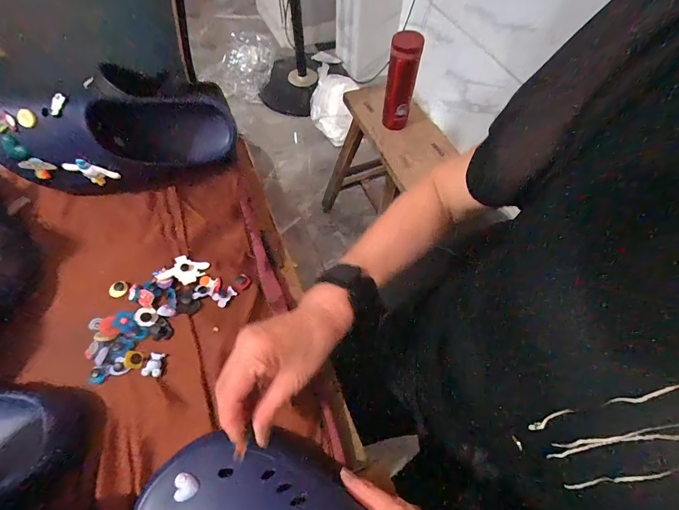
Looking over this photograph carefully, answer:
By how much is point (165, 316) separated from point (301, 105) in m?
1.234

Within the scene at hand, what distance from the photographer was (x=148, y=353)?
0.371 metres

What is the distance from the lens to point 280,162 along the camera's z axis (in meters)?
1.266

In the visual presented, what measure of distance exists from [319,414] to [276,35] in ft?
5.317

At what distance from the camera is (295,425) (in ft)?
1.111

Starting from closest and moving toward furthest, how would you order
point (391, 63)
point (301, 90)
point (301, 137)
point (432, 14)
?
1. point (391, 63)
2. point (432, 14)
3. point (301, 137)
4. point (301, 90)

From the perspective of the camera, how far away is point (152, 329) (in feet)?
1.249

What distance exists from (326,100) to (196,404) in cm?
106.0

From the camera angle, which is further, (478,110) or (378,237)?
(478,110)

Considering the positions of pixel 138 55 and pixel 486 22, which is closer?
pixel 138 55

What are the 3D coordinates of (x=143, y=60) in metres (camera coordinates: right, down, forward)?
(-0.283, -0.281, 0.480)

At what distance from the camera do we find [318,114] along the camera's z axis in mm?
1175

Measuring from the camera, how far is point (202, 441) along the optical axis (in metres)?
0.295

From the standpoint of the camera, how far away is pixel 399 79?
63.2 centimetres

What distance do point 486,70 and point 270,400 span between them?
1156mm

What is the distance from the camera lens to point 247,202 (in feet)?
1.536

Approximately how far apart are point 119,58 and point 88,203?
0.689 ft

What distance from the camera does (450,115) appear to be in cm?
114.4

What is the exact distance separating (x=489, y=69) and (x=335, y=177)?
584mm

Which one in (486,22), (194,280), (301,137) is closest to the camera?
(194,280)

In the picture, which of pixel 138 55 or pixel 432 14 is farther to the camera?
pixel 432 14

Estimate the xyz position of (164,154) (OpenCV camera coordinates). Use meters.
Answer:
(-0.247, -0.141, 0.466)

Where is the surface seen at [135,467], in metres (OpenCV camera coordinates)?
(-0.194, 0.201, 0.315)
